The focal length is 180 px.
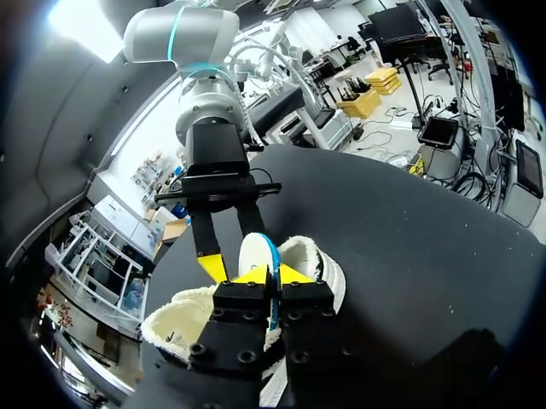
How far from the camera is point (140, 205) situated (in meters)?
3.775

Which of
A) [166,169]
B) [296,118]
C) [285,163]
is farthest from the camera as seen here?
[166,169]

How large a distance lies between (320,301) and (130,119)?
491.6 cm

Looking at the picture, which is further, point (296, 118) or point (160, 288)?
point (296, 118)

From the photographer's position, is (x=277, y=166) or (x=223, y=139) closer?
(x=223, y=139)

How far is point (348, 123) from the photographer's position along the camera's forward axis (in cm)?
159.0

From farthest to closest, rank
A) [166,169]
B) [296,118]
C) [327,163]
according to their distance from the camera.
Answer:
[166,169] → [296,118] → [327,163]

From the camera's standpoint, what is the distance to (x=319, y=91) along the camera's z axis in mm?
1688

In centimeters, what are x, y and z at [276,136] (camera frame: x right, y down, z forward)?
(2.5, -82.6, 224.0)

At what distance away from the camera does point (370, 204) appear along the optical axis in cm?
18.4

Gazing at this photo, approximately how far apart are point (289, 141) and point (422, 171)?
1.464 m

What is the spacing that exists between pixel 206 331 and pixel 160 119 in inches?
195.84

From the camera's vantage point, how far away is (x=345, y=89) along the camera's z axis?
1.678 m

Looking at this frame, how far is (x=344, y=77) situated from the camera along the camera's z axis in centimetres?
203.4

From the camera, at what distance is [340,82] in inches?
76.88

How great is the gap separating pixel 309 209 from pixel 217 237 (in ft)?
0.720

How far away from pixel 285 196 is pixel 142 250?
391.2 centimetres

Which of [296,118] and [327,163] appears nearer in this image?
[327,163]

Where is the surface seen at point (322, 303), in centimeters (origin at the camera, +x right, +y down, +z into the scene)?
(2.4, 5.3, 7.9)

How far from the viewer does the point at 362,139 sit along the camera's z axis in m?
1.555

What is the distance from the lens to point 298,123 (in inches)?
78.33

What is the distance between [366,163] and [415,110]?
1899 mm

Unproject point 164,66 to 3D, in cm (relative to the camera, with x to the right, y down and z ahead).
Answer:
(-264.9, -320.3, 279.6)
